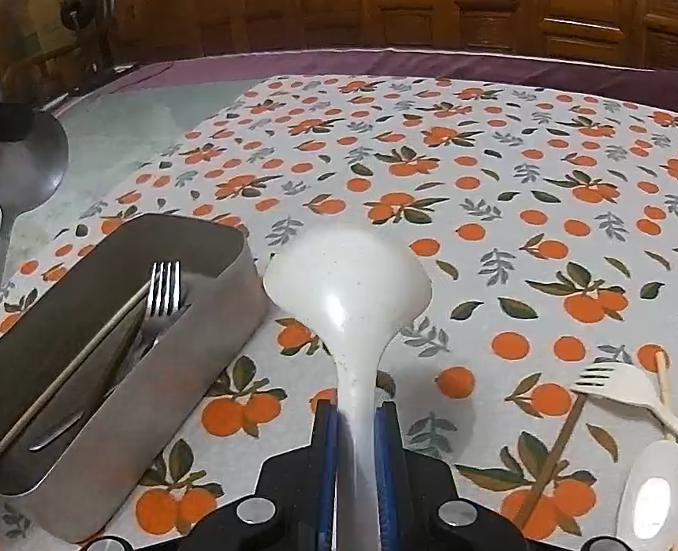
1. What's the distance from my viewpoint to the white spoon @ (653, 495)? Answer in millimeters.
168 mm
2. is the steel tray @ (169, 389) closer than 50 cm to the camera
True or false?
true
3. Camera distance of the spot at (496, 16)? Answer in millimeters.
1075 mm
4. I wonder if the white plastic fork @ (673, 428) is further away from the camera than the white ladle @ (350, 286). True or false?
true
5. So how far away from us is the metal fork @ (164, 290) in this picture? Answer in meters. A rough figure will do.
0.33 m
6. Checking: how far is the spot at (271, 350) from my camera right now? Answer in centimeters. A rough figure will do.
29 cm
